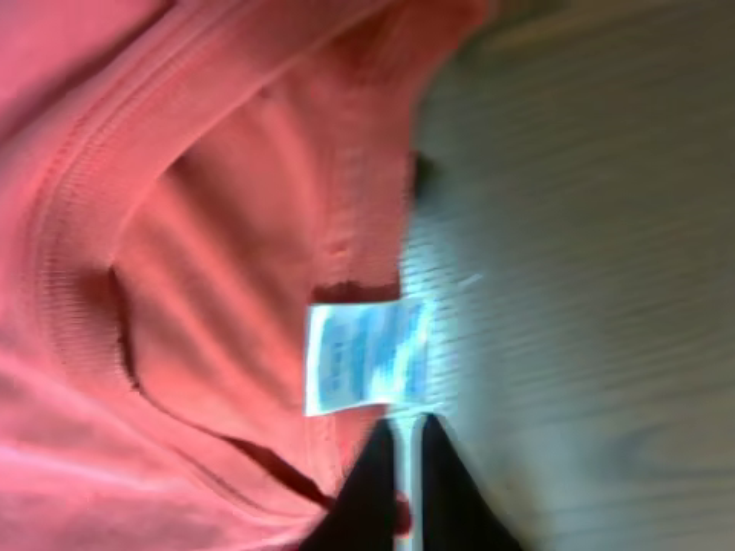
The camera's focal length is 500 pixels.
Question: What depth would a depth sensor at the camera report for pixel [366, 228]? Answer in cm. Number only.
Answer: 14.8

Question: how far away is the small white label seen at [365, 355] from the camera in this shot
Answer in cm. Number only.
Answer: 14.7

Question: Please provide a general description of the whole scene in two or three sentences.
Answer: A reddish piece of fabric with stitched seams fills the left side of the view, and a small pale tag is attached near its edge. To the right is a blurry, greyish-brown surface that resembles wood. Dark gripper tips are visible at the bottom of the image.

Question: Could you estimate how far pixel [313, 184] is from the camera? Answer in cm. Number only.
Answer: 14.5

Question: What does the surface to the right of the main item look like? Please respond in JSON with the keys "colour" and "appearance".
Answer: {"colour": "greyish brown", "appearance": "wood-like"}

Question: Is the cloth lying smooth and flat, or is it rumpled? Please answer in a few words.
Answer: Rumpled, with folds

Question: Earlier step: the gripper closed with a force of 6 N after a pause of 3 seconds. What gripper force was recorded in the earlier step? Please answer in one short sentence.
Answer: The recorded gripper force was 6 N.

